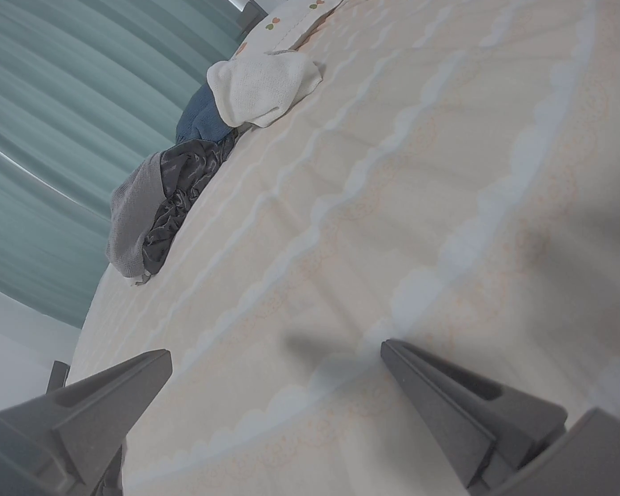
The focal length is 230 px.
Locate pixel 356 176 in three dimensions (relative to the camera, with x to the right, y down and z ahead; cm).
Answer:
(3.0, -4.5, 14.3)

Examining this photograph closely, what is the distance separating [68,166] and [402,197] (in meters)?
1.931

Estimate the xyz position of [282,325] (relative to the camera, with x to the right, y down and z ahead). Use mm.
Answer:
(-15, 44, 128)

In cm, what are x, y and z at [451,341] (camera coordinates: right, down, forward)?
(5.3, 3.4, 7.8)

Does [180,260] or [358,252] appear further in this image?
[180,260]

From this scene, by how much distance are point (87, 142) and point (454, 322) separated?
1846 mm

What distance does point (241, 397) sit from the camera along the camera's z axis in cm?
11.9

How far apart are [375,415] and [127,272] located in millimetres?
386

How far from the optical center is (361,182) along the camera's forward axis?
0.453 feet

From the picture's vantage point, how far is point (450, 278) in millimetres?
88

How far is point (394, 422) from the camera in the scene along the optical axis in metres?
0.075

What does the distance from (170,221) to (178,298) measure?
167 mm

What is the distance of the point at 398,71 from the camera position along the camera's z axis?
163 mm

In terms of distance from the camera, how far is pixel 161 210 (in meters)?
0.341

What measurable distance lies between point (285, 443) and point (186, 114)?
0.452 meters

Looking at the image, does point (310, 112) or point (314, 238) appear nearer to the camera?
point (314, 238)

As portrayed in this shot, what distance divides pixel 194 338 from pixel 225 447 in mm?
96

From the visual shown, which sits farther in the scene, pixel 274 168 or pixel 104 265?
pixel 104 265

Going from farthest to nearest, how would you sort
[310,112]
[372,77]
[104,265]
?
[104,265], [310,112], [372,77]

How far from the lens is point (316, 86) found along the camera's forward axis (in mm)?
255

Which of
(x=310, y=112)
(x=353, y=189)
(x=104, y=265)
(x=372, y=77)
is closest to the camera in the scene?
(x=353, y=189)

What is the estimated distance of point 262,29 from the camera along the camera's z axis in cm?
45.1

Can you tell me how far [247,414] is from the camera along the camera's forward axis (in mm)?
111
